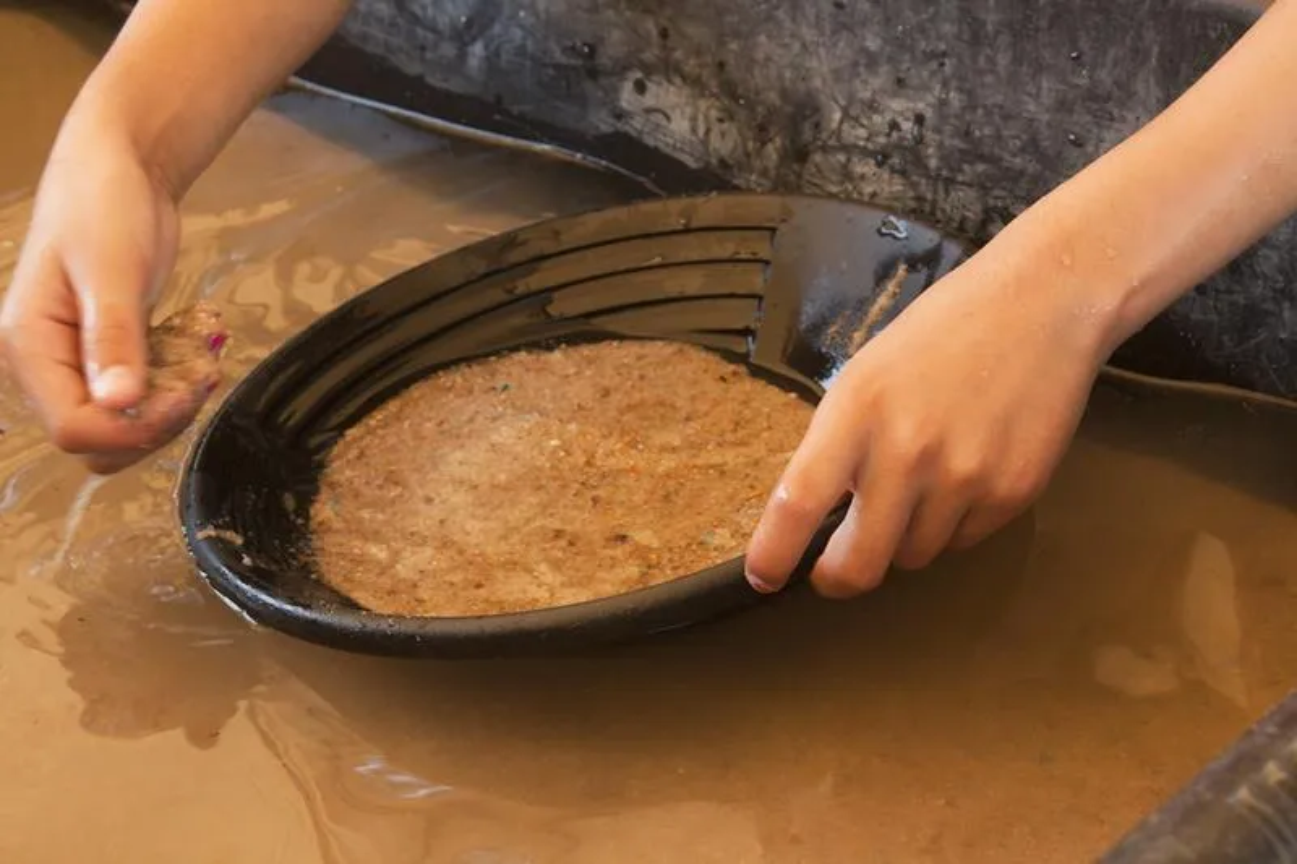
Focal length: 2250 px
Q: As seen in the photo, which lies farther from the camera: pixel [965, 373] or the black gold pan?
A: the black gold pan
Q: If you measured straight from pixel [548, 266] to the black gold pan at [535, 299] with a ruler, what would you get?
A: around 0.5 in
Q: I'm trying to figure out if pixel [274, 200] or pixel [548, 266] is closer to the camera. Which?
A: pixel [548, 266]
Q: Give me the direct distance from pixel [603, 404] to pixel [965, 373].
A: around 7.7 in
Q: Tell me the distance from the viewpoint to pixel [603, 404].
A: around 28.8 in
